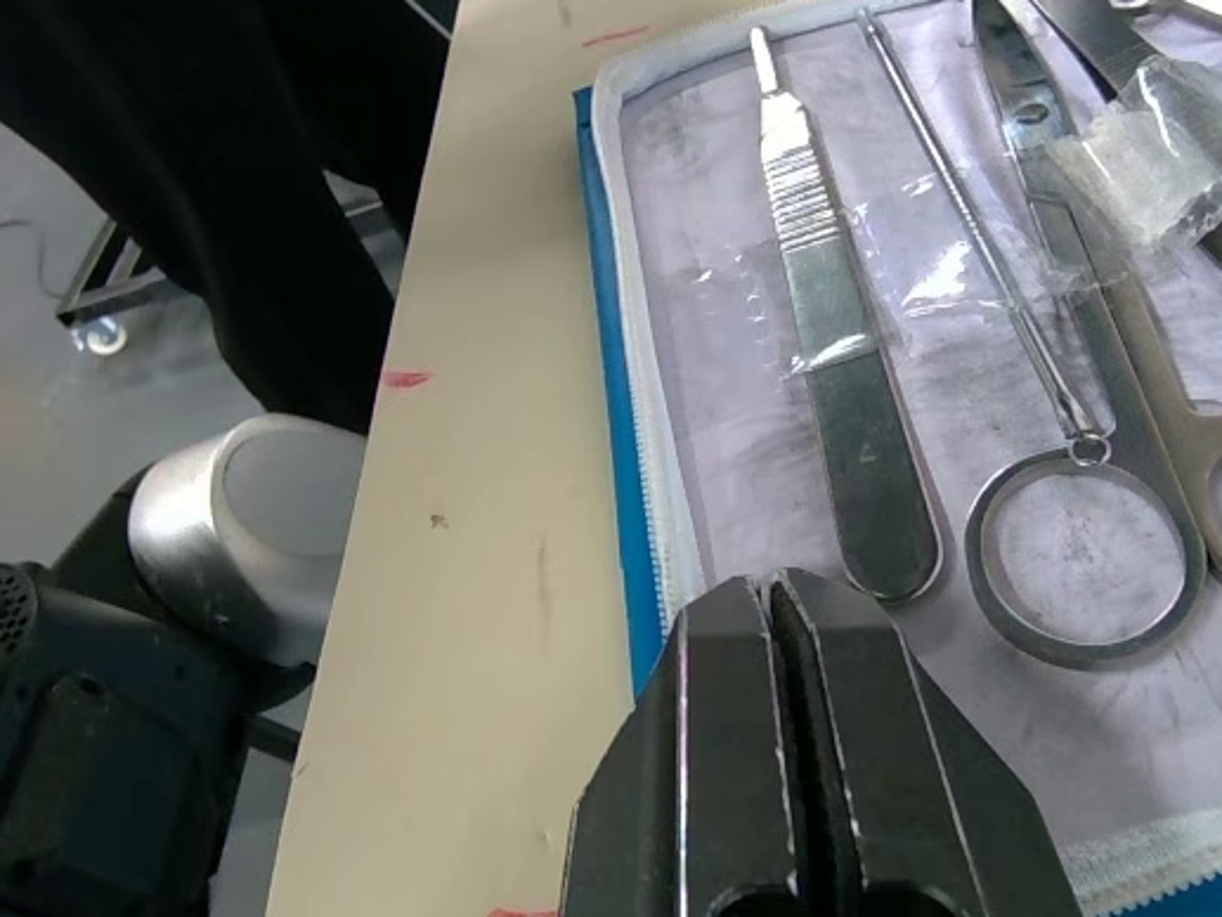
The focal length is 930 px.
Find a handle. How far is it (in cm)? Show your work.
Location: (882, 518)
Endpoints: (831, 491), (915, 467)
Apparent span = sqrt((915 - 831)**2 + (491 - 467)**2) = 87 px
Physical span ~ 1.0 cm
Distance = focal length * physical span / apparent span = 930 * 1.0 / 87 = 10.7 cm
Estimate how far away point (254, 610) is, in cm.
30.0
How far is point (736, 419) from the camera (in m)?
0.120
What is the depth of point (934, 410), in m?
0.114
